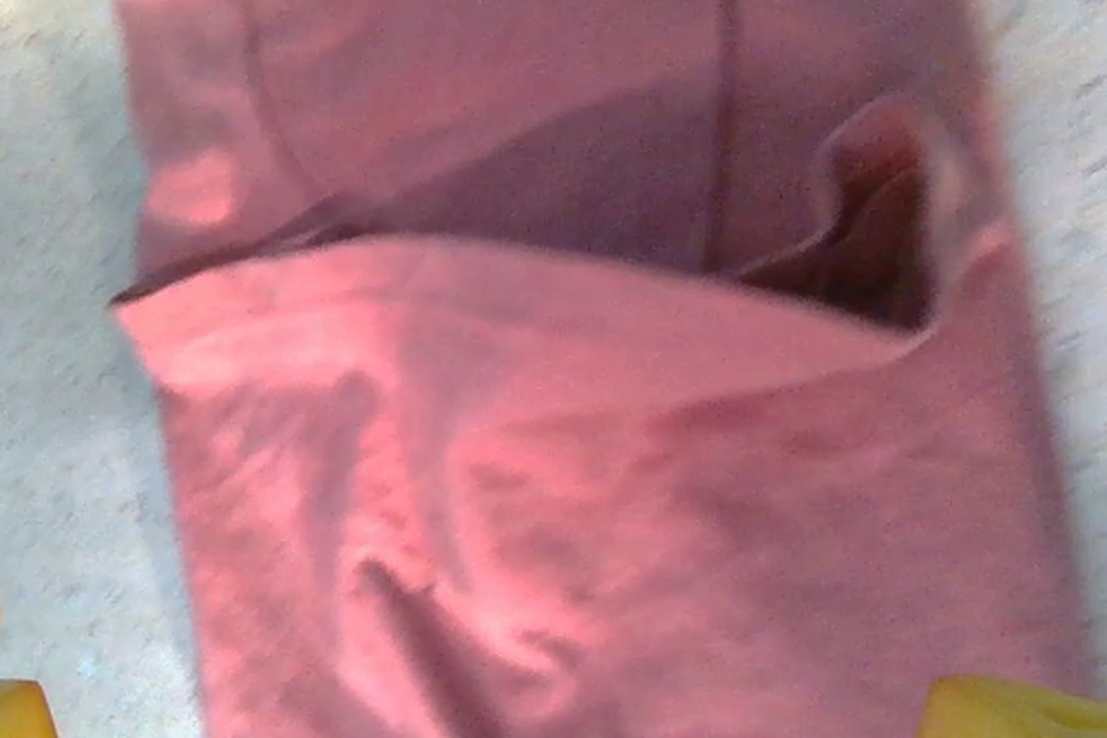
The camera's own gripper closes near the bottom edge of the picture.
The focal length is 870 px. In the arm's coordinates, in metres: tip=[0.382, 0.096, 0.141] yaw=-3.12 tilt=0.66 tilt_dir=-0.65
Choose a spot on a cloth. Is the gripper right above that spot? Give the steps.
Cloth: pixel (699, 471)
Spot straight below the gripper: (767, 516)
Gap right in the picture ≈ -0.016 m
Gap up in the picture ≈ 0.009 m
Picture right, in the arm's axes = (cos(yaw), sin(yaw)) = (cos(-3.12), sin(-3.12)) = (-1.000, -0.022)
Picture up, in the arm's axes = (-sin(yaw), cos(yaw)) = (0.022, -1.000)
Move = gap right × picture right + gap up × picture up = -0.016 × (-1.000, -0.022) + 0.009 × (0.022, -1.000) = (0.016, -0.009) m
New position = tip + move = (0.382, 0.096) + (0.016, -0.009) = (0.398, 0.087) m
Distance to move = √(0.016² + (-0.009)²) = 0.018 m
Lined up (within 0.02 m)? 0.018 < 0.02, so yes
